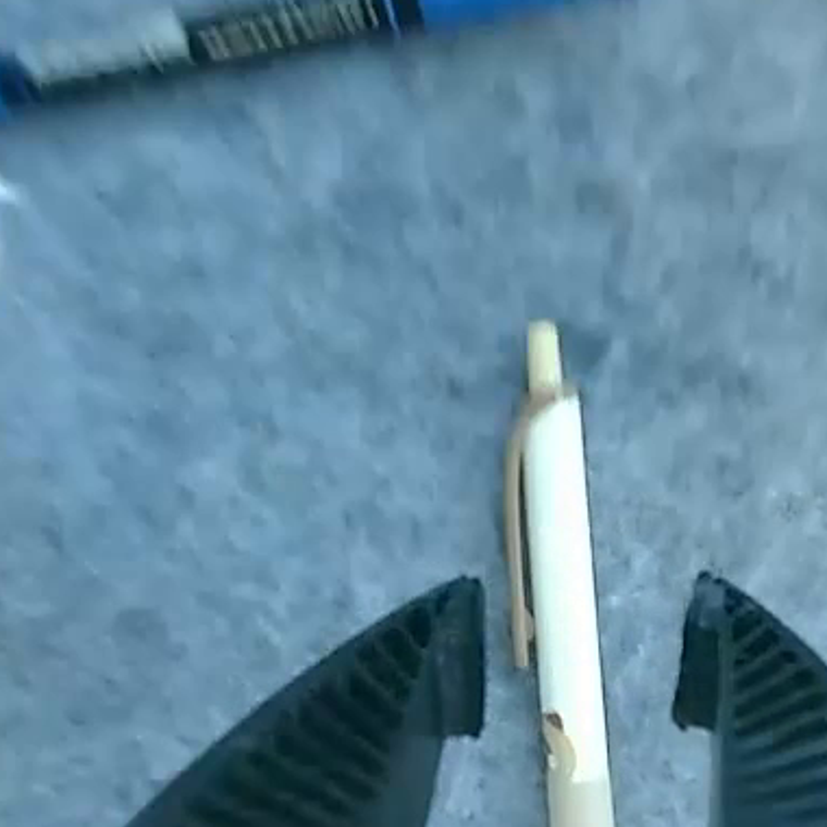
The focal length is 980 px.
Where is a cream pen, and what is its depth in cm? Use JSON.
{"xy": [564, 638], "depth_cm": 16.4}
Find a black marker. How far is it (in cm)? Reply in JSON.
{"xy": [247, 31], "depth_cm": 17.3}
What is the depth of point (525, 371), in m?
0.17
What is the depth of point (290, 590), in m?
0.17
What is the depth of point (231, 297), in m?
0.17
